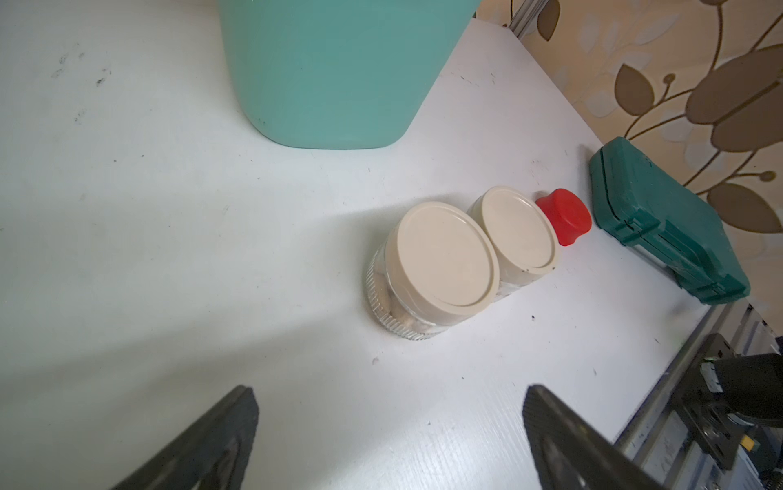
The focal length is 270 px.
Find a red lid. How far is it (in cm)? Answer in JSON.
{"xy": [563, 213], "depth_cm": 34.2}
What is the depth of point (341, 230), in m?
0.243
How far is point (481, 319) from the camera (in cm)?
25.8
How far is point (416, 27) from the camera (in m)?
0.195
